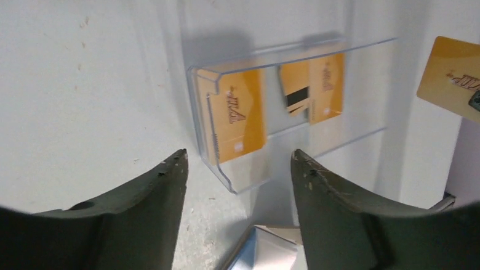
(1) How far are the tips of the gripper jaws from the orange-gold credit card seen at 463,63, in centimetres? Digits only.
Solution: 17.9
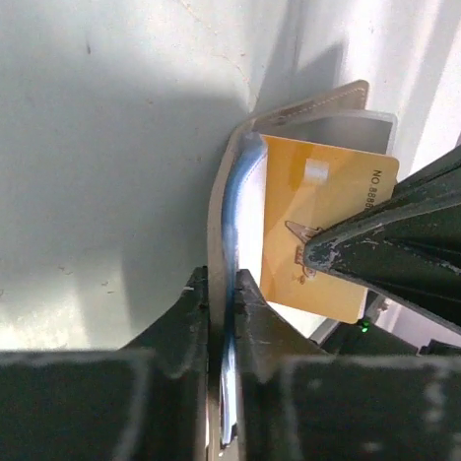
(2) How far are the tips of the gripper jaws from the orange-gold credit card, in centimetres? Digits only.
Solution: 5.3
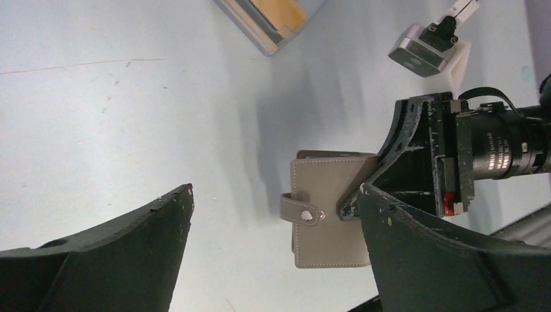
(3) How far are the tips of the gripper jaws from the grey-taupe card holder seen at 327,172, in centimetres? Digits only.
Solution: 10.9
